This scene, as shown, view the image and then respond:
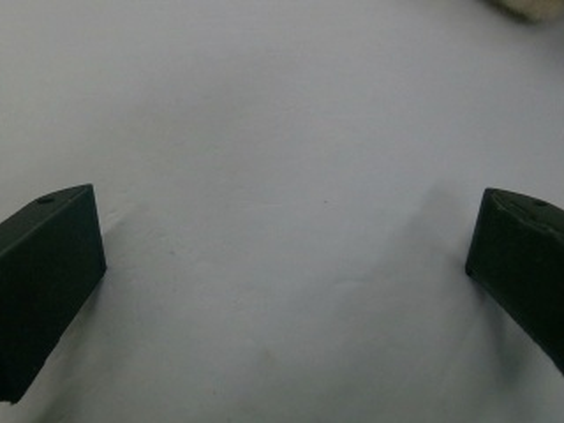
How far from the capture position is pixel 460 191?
0.363 feet

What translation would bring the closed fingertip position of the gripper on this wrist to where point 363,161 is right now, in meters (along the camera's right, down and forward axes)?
(0.020, -0.017, 0.001)

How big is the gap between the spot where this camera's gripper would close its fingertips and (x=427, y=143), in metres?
0.046

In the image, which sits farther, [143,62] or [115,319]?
[143,62]

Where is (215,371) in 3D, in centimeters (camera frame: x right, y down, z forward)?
(-1.5, 3.6, 8.6)

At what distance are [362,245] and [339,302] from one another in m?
0.016

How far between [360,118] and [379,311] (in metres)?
0.058

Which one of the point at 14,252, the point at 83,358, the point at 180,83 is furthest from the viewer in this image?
the point at 180,83

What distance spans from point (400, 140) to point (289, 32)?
54 mm

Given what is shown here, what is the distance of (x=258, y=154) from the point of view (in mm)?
111

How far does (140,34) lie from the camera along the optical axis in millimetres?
127

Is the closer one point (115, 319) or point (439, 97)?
point (115, 319)

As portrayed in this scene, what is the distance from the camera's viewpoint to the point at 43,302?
6.5cm

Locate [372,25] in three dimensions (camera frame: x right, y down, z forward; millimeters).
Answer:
(32, -66, 136)

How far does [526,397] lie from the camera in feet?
0.292

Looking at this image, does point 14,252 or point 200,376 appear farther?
point 200,376

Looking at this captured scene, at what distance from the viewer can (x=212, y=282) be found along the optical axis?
0.095 metres

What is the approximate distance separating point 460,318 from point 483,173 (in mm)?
44

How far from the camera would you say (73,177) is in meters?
0.104

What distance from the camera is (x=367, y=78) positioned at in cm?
12.6

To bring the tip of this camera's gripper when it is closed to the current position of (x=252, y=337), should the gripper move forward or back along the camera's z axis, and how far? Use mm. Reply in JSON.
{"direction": "back", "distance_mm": 22}

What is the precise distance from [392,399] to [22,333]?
0.248 ft

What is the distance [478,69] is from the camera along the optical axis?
0.131 metres

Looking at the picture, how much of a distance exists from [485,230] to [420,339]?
31mm

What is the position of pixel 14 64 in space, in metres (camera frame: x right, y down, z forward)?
(-0.087, -0.048, 0.119)

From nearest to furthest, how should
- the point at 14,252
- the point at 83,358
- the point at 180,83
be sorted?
the point at 14,252 → the point at 83,358 → the point at 180,83

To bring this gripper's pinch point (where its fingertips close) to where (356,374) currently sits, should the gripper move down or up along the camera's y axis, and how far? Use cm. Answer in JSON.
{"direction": "down", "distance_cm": 3.5}
